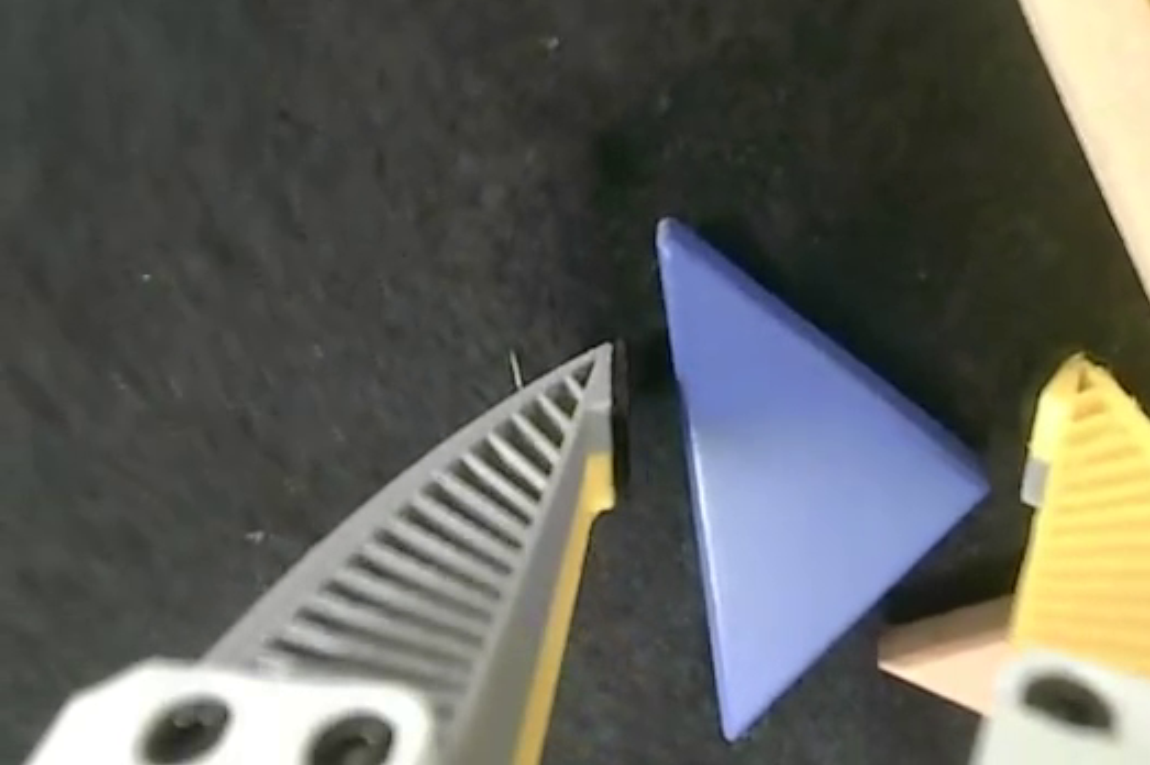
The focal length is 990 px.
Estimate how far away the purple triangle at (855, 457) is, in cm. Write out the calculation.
Physical size: about 3.4 cm
Edge pixels: (689, 480), (961, 444)
Apparent size = sqrt((961 - 689)^2 + (480 - 444)^2) = 274 px
Depth = focal length * physical size / apparent size = 990 * 3.4 / 274 = 12.3 cm
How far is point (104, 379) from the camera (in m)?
0.149
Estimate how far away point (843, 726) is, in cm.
13.6
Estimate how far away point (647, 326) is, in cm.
12.9
